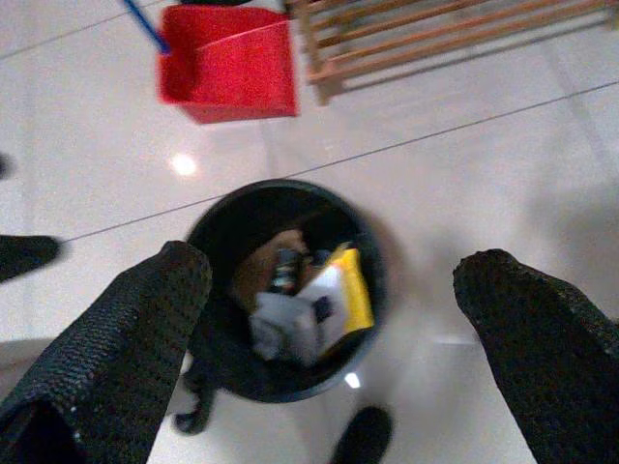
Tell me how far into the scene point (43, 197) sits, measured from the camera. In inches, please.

33.6 inches.

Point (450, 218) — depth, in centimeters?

65.7 centimeters.

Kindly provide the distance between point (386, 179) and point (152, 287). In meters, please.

0.650 meters.

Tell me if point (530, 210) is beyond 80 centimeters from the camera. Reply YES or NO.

NO.

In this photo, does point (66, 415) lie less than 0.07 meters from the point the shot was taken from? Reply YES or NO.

YES.

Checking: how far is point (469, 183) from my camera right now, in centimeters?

66.5 centimeters.

